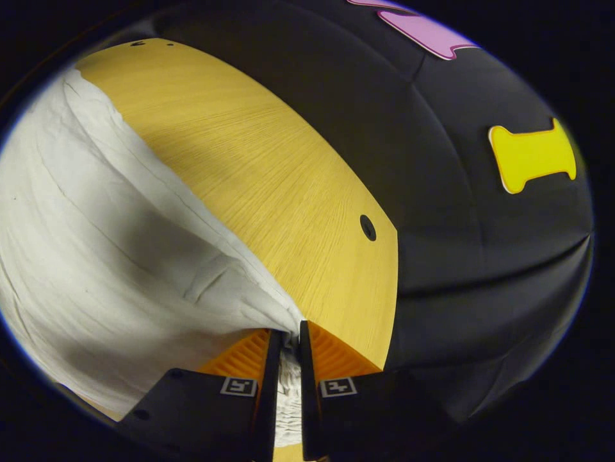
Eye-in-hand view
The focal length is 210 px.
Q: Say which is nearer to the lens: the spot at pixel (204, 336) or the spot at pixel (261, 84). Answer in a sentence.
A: The spot at pixel (204, 336) is closest.
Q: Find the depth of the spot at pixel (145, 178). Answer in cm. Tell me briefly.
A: 11.7 cm, roughly.
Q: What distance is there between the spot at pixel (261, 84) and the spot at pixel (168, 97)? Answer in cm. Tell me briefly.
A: Roughly 25.3 cm.
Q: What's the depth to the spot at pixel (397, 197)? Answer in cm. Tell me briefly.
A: Roughly 46.9 cm from the viewpoint.
